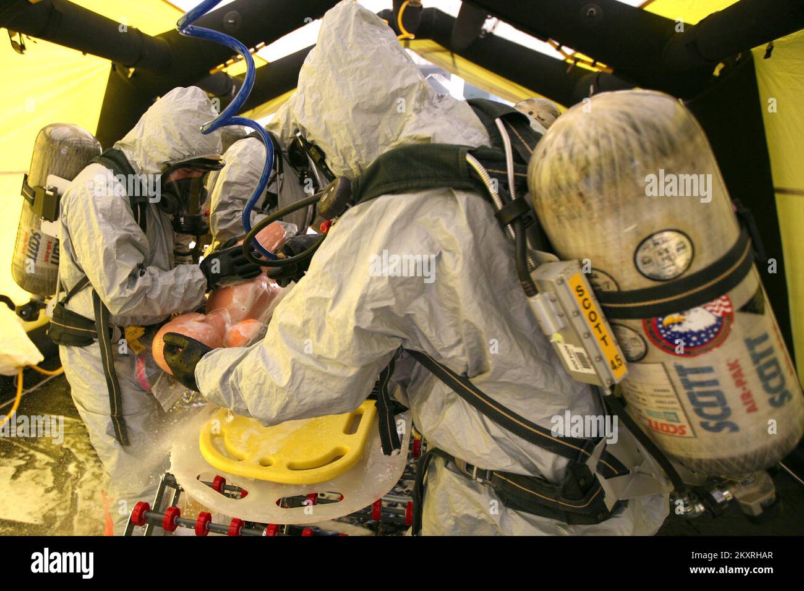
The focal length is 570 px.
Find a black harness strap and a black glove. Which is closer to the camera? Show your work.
Black harness strap: pixel (522, 487), depth ≈ 97.7 cm
Black glove: pixel (227, 267), depth ≈ 152.9 cm
Compare the depths: 97.7 < 152.9
Closer to the camera: black harness strap
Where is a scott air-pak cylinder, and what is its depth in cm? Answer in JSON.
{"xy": [43, 203], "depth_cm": 165.5}
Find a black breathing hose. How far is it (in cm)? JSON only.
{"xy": [273, 219], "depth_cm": 107.3}
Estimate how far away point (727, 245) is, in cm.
80.6
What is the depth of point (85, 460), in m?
2.237
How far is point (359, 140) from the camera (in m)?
0.964
